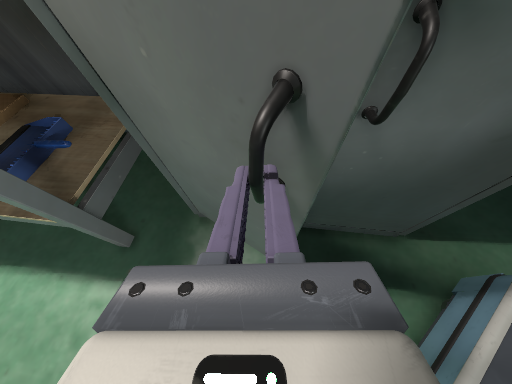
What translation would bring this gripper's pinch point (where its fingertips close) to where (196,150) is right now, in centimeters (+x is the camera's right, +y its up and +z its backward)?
(-8.9, 4.5, -10.7)

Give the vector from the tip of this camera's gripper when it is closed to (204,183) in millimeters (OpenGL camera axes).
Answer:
(-105, 1, -208)

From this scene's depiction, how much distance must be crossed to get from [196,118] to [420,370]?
230mm

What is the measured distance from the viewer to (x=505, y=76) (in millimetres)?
210

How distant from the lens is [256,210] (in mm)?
322

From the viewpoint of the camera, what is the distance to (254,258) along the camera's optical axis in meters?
0.653

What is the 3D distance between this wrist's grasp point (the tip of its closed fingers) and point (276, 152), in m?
0.028

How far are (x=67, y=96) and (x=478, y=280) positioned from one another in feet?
5.138

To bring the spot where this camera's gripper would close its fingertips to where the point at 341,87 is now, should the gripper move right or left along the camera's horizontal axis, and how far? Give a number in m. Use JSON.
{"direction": "right", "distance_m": 0.046}

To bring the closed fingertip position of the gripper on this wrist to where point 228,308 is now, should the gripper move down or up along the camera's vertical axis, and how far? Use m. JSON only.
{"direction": "down", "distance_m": 0.048}

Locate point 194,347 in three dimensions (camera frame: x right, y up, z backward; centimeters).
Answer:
(-1.4, -3.6, -4.3)

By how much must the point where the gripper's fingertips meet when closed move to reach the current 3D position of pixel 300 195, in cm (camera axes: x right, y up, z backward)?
(4.9, -2.0, -3.8)

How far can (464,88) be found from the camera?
0.226 metres

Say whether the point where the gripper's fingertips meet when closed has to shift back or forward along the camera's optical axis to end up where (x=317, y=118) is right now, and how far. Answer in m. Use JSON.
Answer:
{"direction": "back", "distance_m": 0.045}

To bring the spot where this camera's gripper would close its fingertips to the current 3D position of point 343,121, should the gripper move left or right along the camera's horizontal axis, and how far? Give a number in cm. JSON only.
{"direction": "right", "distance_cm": 5.3}

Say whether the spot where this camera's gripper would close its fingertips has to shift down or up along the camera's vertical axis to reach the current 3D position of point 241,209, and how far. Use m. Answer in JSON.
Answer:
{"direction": "down", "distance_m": 0.027}

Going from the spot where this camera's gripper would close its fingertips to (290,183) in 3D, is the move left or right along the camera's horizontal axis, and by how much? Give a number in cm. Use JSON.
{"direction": "right", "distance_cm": 3.6}

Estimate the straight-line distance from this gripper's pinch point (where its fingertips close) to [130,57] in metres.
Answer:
0.180

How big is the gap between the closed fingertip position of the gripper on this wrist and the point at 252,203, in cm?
14.5

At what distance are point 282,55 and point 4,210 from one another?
2.705 feet
